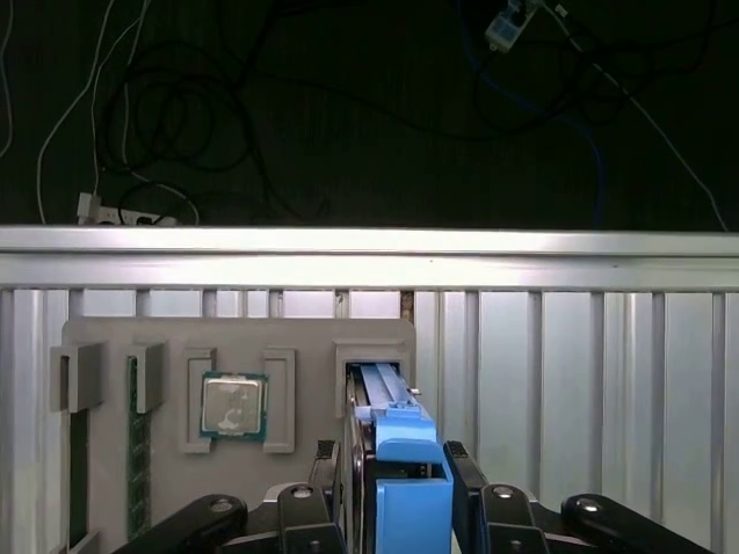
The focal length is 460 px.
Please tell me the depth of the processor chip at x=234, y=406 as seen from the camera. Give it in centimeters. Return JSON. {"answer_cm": 25.5}
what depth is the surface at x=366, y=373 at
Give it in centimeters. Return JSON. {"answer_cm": 21.5}
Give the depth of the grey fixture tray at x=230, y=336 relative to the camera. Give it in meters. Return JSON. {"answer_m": 0.266}
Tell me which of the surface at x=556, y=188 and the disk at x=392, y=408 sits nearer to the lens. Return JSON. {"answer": "disk at x=392, y=408"}
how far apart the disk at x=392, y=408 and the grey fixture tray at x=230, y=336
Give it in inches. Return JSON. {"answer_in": 5.7}
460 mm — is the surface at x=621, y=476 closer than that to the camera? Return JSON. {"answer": true}
